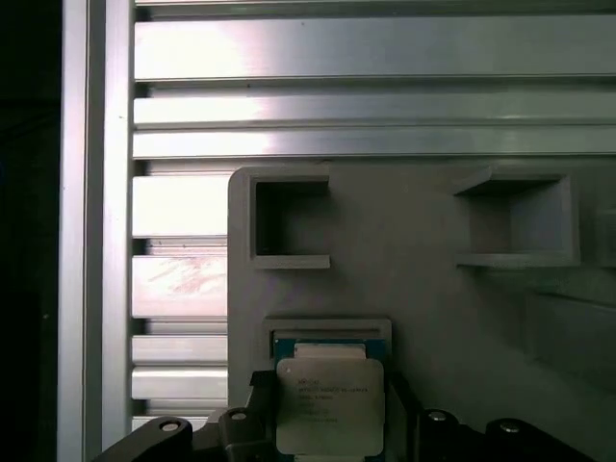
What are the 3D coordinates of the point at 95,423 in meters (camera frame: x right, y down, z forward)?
(-0.105, 0.094, 0.189)

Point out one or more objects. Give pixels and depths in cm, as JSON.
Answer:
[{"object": "cpu", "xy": [329, 405], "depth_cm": 14.8}, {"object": "grey plastic fixture block", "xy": [423, 290], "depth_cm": 18.1}]

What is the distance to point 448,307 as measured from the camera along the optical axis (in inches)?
7.10

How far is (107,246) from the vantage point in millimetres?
192

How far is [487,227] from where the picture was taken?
0.181 meters

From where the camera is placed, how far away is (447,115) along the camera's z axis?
0.191 metres

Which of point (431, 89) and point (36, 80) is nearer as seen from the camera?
point (431, 89)

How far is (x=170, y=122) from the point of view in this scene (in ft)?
0.638

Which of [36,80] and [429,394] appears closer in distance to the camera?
[429,394]

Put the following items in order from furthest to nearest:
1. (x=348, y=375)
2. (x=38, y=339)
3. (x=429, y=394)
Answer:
(x=38, y=339) → (x=429, y=394) → (x=348, y=375)

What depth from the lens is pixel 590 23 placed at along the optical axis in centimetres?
19.0

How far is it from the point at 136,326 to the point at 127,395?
34mm

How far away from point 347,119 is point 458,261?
0.087 m

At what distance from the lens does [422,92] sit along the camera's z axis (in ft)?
0.630

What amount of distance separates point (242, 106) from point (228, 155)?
26 millimetres

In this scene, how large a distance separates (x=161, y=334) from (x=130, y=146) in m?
0.096

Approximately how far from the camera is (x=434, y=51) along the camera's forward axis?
0.628ft

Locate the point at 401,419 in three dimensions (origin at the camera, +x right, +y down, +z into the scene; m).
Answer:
(0.032, 0.061, 0.125)
